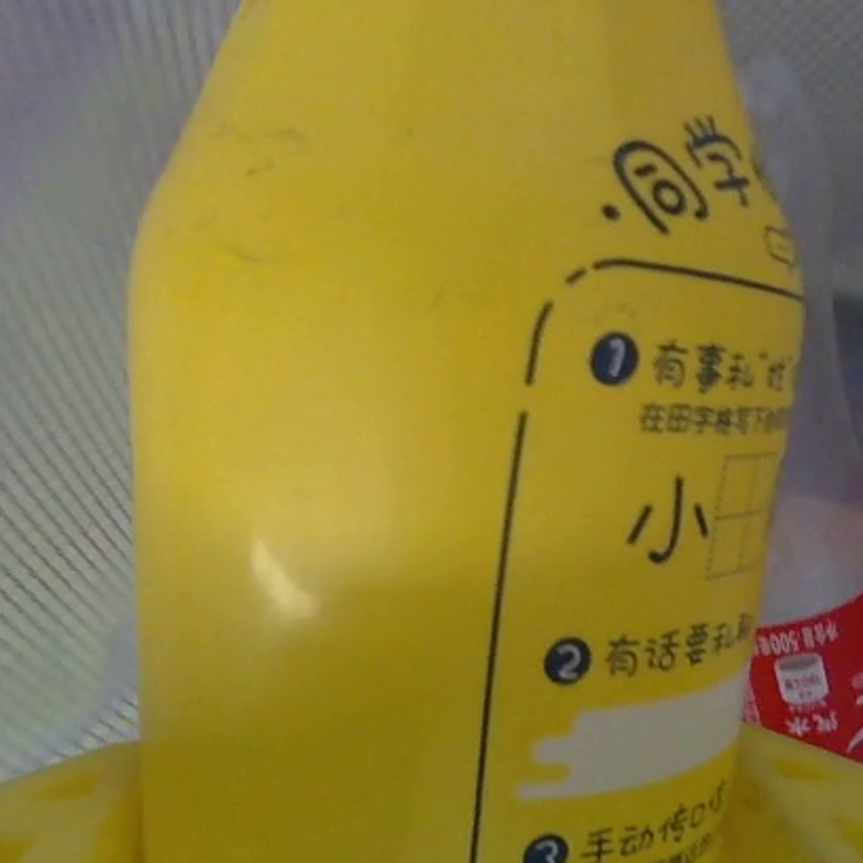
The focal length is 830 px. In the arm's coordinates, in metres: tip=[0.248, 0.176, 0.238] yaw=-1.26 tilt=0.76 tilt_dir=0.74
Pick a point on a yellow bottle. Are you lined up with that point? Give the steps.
Yellow bottle: pixel (409, 476)
Spot straight below the gripper: (429, 776)
Gap right in the picture ≈ 0.014 m, after correcting for the viewing angle (in raw pixels, the point is left of the landing spot)
Gap up in the picture ≈ 0.026 m
Picture right, in the arm's axes = (cos(yaw), sin(yaw)) = (cos(-1.26), sin(-1.26)) = (0.306, -0.952)
Picture up, in the arm's axes = (-sin(yaw), cos(yaw)) = (0.952, 0.306)
Move = gap right * picture right + gap up * picture up = 0.014 * (0.306, -0.952) + 0.026 * (0.952, 0.306) = (0.029, -0.005) m
Target = tip + move = (0.248, 0.176) + (0.029, -0.005) = (0.277, 0.171) m
Length of the move = sqrt(0.029^2 + (-0.005)^2) = 0.029 m
Lined up (within 0.02 m)? 0.029 >= 0.02, so no
